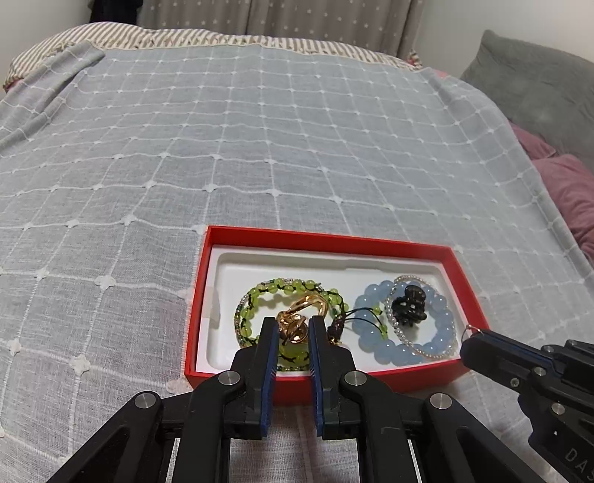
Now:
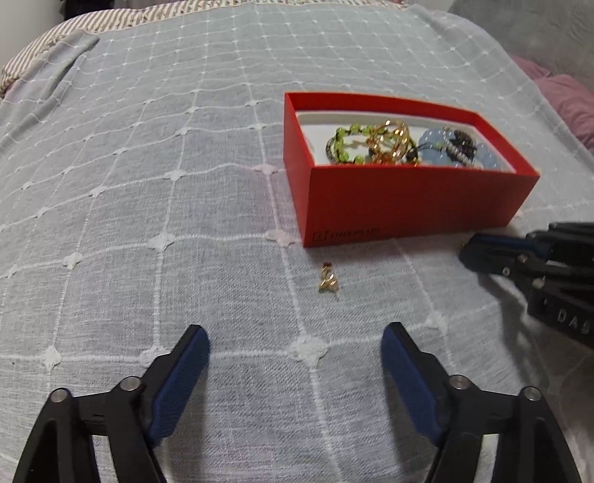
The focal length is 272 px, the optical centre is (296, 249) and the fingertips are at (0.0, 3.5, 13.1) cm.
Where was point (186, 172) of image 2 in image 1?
[115, 282]
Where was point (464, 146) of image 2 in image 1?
[412, 309]
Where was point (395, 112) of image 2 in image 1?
[342, 251]
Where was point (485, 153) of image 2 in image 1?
[442, 307]
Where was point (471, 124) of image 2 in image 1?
[438, 261]
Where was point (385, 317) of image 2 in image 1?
out of view
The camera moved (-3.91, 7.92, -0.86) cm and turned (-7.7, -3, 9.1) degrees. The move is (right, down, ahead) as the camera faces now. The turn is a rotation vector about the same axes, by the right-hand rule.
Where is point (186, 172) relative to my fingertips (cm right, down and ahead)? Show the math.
Same point in image 1: (115, 282)
Lens distortion: too large to triangulate
Estimated depth ≈ 18.9 cm
Right of the camera ≈ -8.4 cm
Down from the camera ≈ -5.8 cm
From the fingertips = (right, down, depth) - fingertips = (-8.4, -5.8, 18.9) - (0.0, 3.5, 13.1) = (-8.4, -9.3, 5.8) cm
Would the fingertips close on that exact spot? no
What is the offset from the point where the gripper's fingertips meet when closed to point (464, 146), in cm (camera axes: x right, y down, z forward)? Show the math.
Same point in image 1: (412, 309)
Lens distortion: too large to triangulate
Estimated depth ≈ 15.8 cm
Right of the camera ≈ 12.1 cm
Down from the camera ≈ -7.4 cm
From the fingertips = (right, down, depth) - fingertips = (12.1, -7.4, 15.8) - (0.0, 3.5, 13.1) = (12.1, -10.9, 2.7) cm
Would the fingertips close on that exact spot? no
